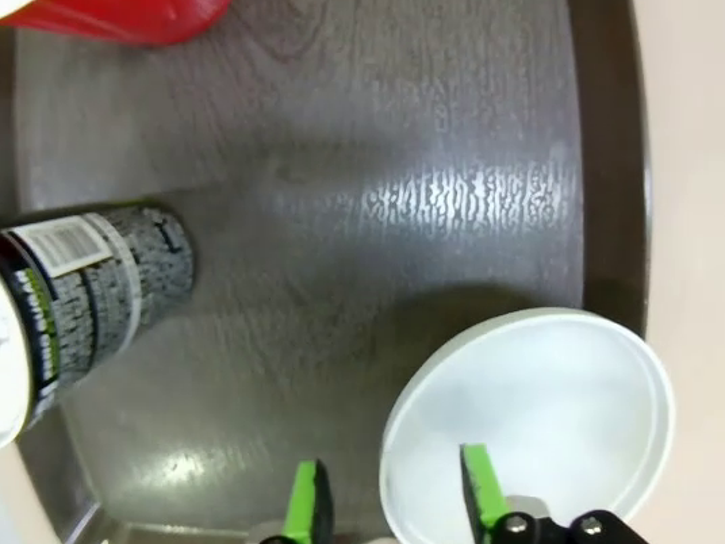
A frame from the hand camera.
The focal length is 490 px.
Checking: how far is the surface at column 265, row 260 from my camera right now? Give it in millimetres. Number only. 194
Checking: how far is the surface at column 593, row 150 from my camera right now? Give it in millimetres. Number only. 195
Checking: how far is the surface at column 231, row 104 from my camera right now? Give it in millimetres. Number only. 179
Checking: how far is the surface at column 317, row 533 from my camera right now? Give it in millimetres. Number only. 101
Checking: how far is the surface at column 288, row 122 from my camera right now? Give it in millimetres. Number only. 183
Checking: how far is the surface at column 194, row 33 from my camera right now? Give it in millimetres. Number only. 169
